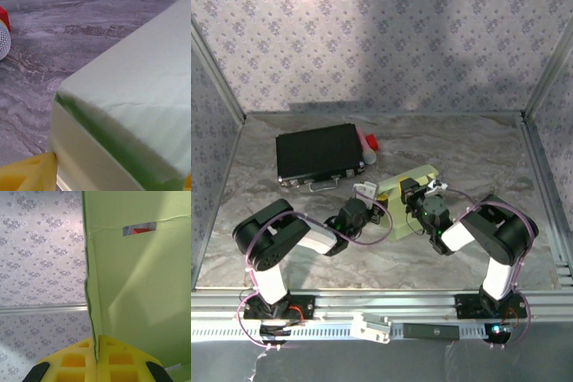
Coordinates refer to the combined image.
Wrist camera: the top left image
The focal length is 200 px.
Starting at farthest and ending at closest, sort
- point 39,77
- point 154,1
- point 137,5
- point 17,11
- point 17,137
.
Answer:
point 154,1 → point 137,5 → point 17,11 → point 39,77 → point 17,137

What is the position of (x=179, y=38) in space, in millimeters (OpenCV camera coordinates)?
(31, -21, 72)

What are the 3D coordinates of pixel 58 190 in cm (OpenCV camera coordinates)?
(-2.7, 6.9, 14.6)

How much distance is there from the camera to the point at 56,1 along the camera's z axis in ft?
1.15

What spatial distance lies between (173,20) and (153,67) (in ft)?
0.09

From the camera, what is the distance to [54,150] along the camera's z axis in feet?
0.29

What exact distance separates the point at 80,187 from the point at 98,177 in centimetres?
2.3

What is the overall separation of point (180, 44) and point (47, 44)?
0.22 metres

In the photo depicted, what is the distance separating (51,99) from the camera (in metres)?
0.20

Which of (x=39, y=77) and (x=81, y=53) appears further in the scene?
(x=81, y=53)

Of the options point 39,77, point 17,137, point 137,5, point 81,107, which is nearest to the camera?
point 81,107

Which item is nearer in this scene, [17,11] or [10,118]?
[10,118]

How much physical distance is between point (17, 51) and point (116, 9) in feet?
0.67

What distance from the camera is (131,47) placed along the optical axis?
72mm

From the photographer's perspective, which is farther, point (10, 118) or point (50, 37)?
point (50, 37)

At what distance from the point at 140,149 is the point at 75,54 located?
21.6cm

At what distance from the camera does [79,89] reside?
6.2cm

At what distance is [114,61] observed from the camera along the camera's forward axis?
0.224ft

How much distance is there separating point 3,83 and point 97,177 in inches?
6.70

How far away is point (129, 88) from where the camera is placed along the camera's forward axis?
2.39 inches

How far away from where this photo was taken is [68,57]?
0.25 meters

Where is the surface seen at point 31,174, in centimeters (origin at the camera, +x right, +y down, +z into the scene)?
(-2.2, 2.8, 6.9)

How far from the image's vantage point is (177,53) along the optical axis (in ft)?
0.22
